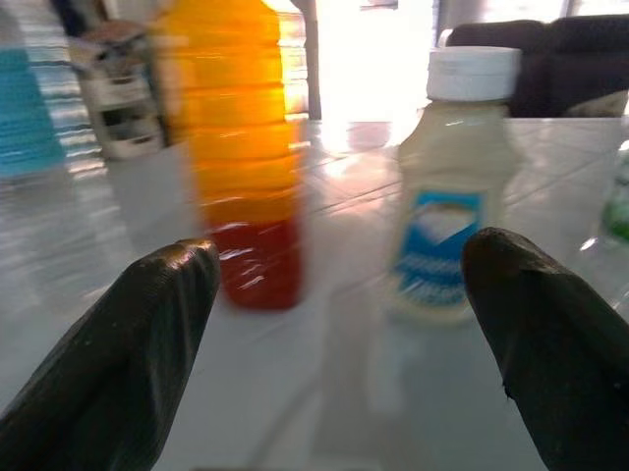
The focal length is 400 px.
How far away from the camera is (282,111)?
186 mm

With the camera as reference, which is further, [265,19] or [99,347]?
[265,19]

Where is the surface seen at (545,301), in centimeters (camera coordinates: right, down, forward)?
(3.9, 1.1, 6.8)

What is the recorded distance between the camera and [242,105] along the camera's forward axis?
0.179m

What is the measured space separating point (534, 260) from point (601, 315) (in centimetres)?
1.5

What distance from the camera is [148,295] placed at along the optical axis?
67 mm

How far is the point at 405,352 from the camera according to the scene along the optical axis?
0.207 m

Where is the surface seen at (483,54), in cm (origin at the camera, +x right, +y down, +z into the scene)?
(6.6, -7.4, 16.1)

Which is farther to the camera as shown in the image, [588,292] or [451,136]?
[451,136]

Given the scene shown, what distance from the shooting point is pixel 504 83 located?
0.548ft

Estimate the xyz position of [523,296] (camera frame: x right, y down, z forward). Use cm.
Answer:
(3.7, 1.1, 7.3)

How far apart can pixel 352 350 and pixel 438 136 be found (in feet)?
0.382

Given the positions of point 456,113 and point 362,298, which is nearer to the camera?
point 456,113

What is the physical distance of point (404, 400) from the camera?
18.5 centimetres

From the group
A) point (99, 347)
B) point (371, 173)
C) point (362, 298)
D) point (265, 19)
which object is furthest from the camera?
point (371, 173)

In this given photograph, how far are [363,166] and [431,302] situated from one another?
331 millimetres

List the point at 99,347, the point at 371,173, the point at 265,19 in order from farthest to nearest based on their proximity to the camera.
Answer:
the point at 371,173 → the point at 265,19 → the point at 99,347

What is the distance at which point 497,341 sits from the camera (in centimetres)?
8.2

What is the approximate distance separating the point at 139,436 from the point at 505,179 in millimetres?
174

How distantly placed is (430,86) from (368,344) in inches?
5.20

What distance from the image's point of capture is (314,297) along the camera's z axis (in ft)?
0.832

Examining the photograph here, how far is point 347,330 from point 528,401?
0.511 ft

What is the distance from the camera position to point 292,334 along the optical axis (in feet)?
0.742
